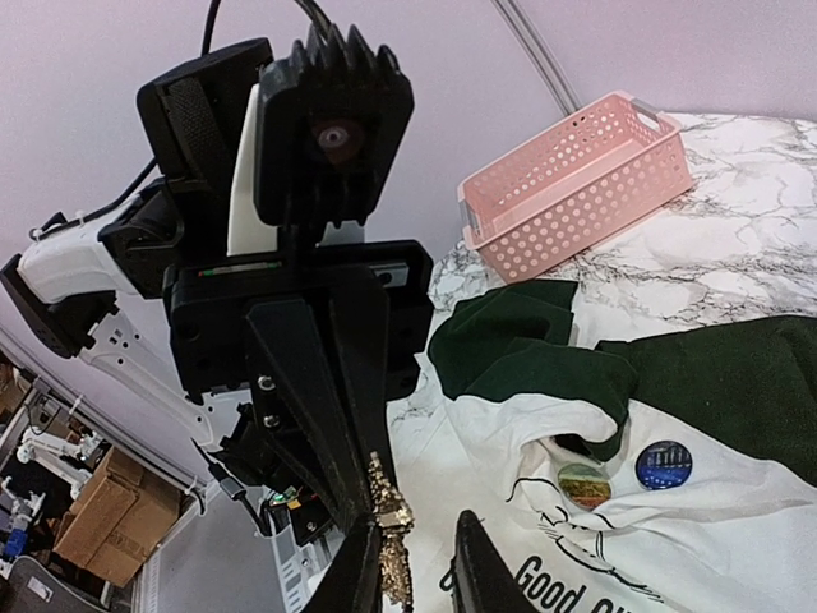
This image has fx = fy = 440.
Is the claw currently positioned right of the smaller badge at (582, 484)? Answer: no
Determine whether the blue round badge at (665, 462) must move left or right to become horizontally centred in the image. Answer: left
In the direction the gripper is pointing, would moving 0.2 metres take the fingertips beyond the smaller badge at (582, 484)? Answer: yes
